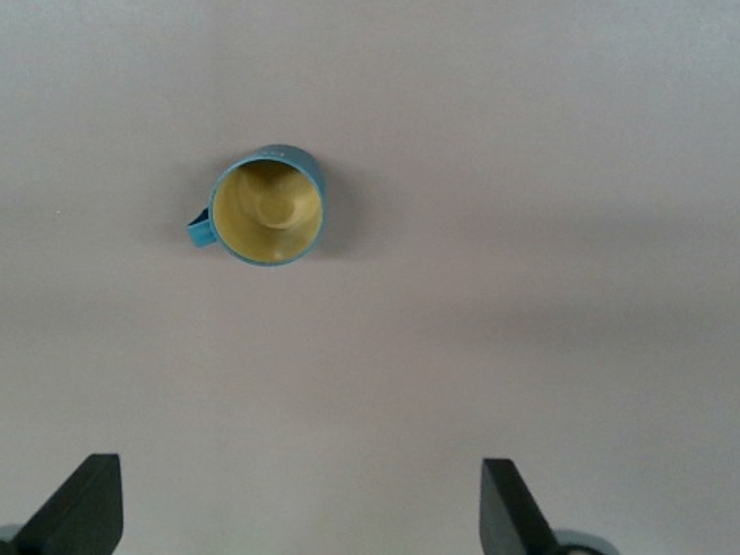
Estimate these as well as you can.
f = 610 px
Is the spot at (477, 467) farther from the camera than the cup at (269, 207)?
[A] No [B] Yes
B
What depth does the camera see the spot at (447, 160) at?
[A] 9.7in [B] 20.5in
B
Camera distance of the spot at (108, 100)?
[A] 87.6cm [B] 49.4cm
B
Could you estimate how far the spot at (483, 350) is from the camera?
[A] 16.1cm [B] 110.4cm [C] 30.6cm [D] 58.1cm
D
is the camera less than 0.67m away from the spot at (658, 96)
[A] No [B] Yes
B
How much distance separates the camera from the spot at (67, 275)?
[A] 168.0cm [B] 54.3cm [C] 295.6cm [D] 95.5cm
B
